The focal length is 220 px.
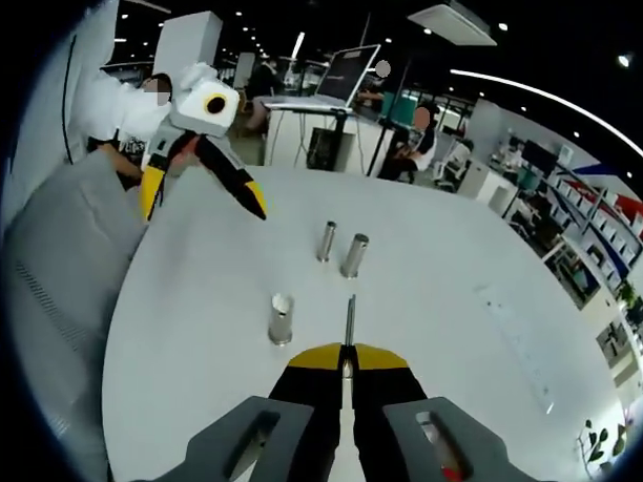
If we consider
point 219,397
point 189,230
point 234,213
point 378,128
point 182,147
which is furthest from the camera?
point 378,128

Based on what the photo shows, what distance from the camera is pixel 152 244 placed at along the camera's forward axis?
273 mm

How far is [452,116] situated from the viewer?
422.0 centimetres

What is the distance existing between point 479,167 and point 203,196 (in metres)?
3.360

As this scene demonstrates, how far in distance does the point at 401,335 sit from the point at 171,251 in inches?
13.21

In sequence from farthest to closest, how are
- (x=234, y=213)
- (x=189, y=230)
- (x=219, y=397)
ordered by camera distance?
1. (x=234, y=213)
2. (x=189, y=230)
3. (x=219, y=397)

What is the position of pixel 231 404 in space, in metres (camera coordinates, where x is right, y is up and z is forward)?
(-0.085, -0.147, 0.150)

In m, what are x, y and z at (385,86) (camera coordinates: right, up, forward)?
(0.513, 1.321, 1.513)

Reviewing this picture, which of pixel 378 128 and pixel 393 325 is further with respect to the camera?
pixel 378 128

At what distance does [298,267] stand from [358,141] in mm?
1914

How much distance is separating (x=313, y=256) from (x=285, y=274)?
5.8cm

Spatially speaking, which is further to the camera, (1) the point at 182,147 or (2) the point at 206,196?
(2) the point at 206,196

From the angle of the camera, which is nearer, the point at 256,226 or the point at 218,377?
the point at 218,377

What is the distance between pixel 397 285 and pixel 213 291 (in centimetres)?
25.5

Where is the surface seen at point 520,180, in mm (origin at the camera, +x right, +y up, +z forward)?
(3122, 1007, 2383)

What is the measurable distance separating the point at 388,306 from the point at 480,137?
5.695 m

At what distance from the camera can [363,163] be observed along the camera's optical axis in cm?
202.2

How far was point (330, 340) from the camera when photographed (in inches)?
8.99

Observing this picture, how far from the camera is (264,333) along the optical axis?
0.718ft

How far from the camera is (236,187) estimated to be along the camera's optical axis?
0.247 metres

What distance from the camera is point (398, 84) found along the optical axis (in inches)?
55.13

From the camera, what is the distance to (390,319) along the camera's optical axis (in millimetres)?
264

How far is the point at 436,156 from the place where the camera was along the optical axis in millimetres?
2169
